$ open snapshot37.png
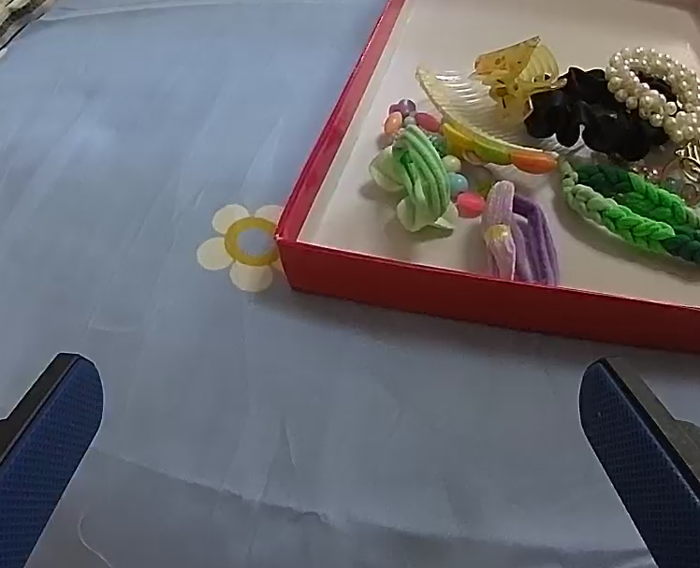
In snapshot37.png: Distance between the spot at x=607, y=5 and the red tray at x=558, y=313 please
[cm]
The vector from the spot at x=607, y=5 to the red tray at x=558, y=313 has a length of 25.3 cm.
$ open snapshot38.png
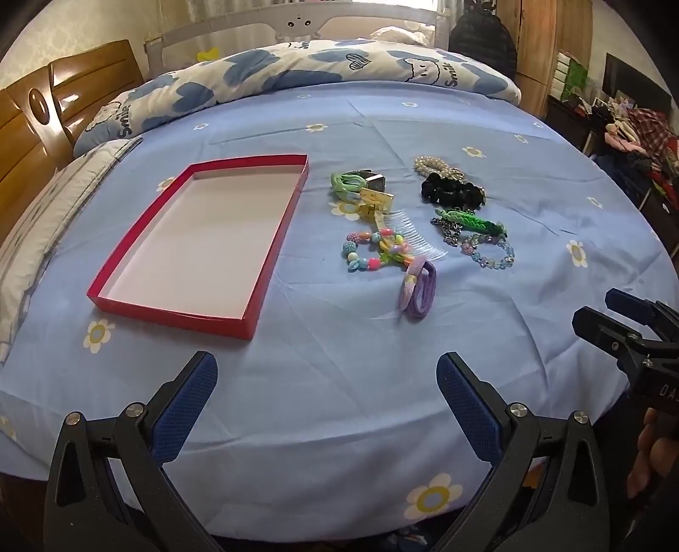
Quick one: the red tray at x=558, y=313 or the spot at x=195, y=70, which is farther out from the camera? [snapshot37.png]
When the spot at x=195, y=70 and the red tray at x=558, y=313 are compared by camera distance, the farther is the spot at x=195, y=70.
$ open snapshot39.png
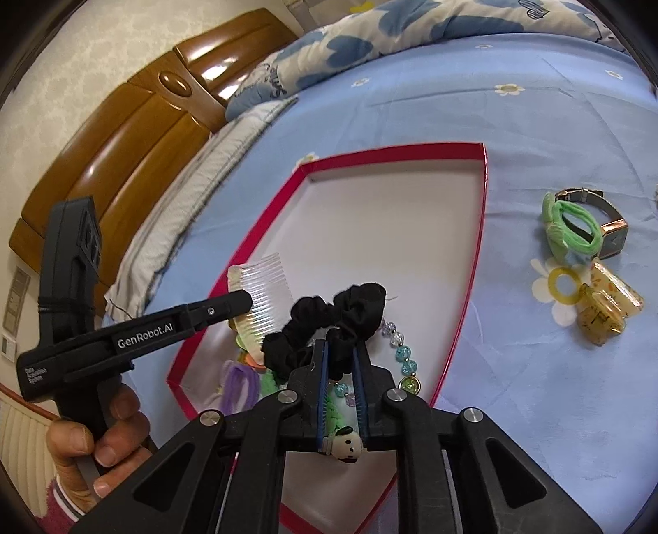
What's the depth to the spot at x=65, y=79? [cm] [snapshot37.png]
The camera is separated from the spot at x=65, y=79 by 32.2 cm.
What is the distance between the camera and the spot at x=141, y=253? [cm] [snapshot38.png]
In camera coordinates, the spot at x=141, y=253 has a depth of 26.9 cm.
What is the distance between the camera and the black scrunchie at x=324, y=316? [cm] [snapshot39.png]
The black scrunchie at x=324, y=316 appears at a camera distance of 14.3 cm.
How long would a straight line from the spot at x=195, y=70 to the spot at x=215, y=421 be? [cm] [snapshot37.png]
Straight-line distance, the spot at x=195, y=70 to the spot at x=215, y=421: 21.2 cm.
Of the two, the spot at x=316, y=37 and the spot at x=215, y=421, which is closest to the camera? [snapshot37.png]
The nearer to the camera, of the spot at x=316, y=37 and the spot at x=215, y=421, is the spot at x=215, y=421.
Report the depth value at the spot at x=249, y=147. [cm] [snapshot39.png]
The picture puts the spot at x=249, y=147 at a depth of 54.1 cm.
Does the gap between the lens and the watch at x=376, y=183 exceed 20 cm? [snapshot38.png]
Yep.
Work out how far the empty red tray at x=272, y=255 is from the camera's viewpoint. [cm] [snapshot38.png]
Seen from the camera, the empty red tray at x=272, y=255 lies at a depth of 23.5 cm.
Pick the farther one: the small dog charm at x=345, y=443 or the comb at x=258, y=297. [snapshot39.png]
Of the small dog charm at x=345, y=443 and the comb at x=258, y=297, the one with the larger depth is the comb.
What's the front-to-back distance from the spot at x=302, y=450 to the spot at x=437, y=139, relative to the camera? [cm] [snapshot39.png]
The spot at x=437, y=139 is farther from the camera than the spot at x=302, y=450 by 15.2 cm.
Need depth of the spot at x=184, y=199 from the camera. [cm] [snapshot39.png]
The estimated depth of the spot at x=184, y=199 from the camera is 46.3 cm.
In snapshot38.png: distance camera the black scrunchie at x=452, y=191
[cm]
The estimated depth of the black scrunchie at x=452, y=191 from the camera is 30.8 cm.
